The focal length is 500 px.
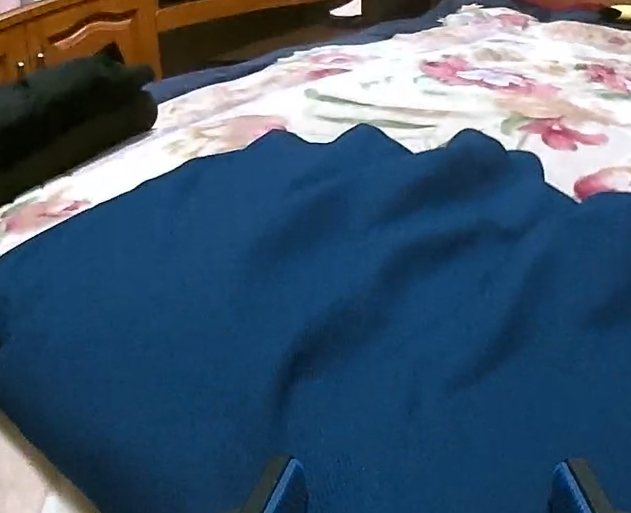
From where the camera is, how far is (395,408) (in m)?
0.140

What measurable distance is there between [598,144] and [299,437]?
41.7cm

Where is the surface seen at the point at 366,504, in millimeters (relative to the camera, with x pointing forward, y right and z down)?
(112, 10, 59)

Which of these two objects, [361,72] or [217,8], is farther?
[217,8]

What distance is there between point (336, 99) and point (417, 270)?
379 mm

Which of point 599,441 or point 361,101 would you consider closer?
point 599,441

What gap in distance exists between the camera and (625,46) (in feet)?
3.707

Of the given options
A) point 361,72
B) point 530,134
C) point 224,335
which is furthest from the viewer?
point 361,72

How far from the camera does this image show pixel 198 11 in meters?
1.339

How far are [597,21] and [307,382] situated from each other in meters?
1.608

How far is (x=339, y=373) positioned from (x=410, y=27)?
4.207ft

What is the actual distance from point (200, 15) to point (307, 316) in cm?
142.3

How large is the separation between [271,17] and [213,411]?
1692 mm

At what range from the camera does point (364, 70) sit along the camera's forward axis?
2.219 ft

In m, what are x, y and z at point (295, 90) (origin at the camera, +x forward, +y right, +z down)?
(0.573, -0.029, -0.191)

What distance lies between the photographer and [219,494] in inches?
4.65

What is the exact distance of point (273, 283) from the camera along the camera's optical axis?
187mm

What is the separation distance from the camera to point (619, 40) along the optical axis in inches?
45.40

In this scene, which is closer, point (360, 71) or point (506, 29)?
point (360, 71)

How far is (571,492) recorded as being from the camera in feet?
0.284

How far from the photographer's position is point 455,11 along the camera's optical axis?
4.805 feet

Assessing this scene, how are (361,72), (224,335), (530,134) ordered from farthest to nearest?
1. (361,72)
2. (530,134)
3. (224,335)

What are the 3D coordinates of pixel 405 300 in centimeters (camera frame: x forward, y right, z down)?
(17.9, 3.2, 1.6)
